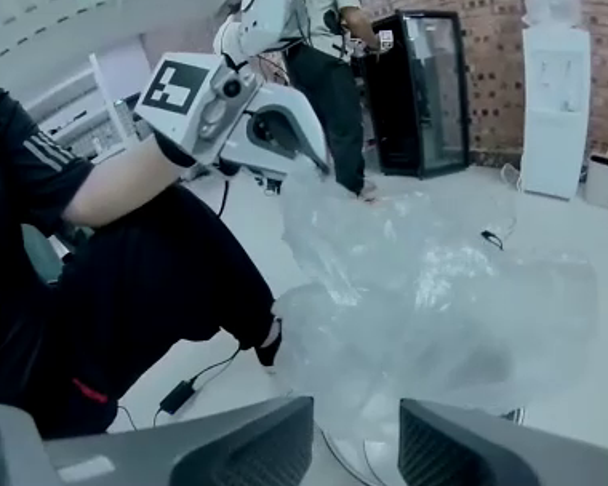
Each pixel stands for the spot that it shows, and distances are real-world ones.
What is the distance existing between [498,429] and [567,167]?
1453 millimetres

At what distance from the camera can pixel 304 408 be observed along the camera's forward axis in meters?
0.093

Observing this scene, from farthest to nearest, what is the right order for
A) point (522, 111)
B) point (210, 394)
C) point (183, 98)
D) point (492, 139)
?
point (492, 139) → point (522, 111) → point (210, 394) → point (183, 98)

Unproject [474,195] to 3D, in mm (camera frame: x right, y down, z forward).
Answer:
(914, -293, 1123)

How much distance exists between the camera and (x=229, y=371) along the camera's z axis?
72.1cm

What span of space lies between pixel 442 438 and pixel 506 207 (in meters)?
1.305

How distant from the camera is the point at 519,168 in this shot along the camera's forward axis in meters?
1.239

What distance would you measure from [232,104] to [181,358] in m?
0.933

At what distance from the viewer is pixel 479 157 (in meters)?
1.460

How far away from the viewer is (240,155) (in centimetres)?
23.5

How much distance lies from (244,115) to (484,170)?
1779 mm

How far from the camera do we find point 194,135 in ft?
0.736

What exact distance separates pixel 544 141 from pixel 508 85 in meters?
0.598

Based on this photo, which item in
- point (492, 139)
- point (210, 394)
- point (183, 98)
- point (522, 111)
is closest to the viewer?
point (183, 98)

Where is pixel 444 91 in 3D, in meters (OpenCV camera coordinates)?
(0.828, -1.005, 1.279)

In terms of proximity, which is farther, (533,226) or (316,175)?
(533,226)

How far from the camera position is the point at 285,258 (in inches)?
48.53

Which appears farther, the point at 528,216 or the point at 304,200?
the point at 528,216

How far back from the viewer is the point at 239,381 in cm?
67.2

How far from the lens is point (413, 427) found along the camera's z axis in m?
0.074

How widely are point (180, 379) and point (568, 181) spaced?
1931 millimetres

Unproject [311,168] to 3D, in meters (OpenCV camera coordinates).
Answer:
(0.005, -0.067, 0.219)

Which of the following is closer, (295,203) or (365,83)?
(295,203)
